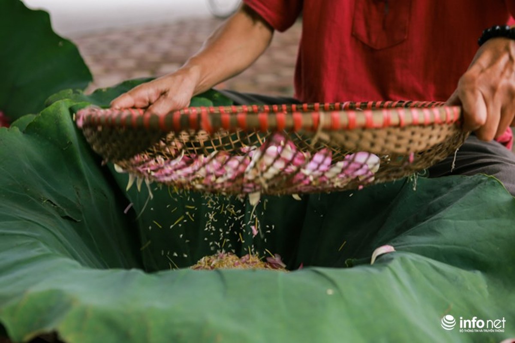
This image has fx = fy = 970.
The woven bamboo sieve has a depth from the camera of 1.082 meters.
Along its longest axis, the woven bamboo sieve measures 0.430 meters.
